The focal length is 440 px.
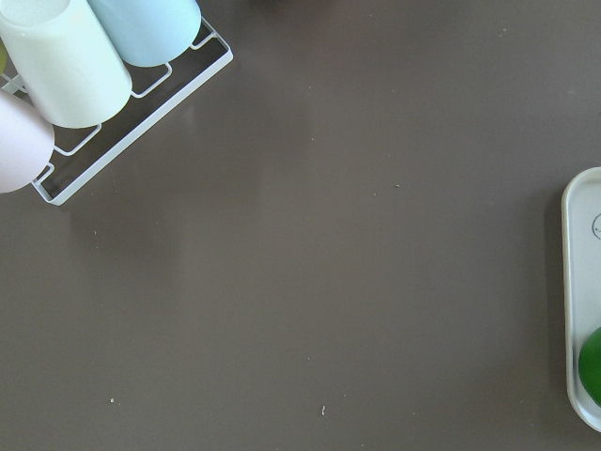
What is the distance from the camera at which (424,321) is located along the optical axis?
0.379m

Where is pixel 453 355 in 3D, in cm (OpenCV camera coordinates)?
(13.0, 10.9, 37.3)

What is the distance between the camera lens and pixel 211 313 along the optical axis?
0.393 metres

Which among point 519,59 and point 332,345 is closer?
point 332,345

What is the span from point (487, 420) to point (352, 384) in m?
0.115

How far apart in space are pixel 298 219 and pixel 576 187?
0.807ft

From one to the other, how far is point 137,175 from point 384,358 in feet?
0.933

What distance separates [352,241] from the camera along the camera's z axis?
0.394 meters

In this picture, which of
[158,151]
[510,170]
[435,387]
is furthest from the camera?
[158,151]

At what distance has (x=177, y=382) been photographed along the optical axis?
0.386 m

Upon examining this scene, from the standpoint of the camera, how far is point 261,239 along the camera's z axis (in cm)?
40.1

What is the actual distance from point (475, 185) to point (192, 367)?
0.989 feet

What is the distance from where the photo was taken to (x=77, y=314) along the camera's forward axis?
0.402 meters

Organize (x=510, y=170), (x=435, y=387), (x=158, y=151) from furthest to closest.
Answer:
1. (x=158, y=151)
2. (x=510, y=170)
3. (x=435, y=387)

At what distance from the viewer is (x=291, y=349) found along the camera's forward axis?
383 mm

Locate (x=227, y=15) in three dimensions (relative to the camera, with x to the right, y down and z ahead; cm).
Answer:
(-7.4, -21.4, 43.9)

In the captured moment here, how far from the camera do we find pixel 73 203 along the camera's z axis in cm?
41.9

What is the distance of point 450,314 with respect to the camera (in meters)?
0.378

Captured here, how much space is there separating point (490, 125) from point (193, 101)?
11.09 inches

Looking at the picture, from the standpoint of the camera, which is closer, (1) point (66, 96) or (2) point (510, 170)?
(1) point (66, 96)

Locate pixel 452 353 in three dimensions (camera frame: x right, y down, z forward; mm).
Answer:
(129, 107, 373)

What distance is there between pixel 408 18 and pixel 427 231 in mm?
210

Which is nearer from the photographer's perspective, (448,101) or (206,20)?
(448,101)
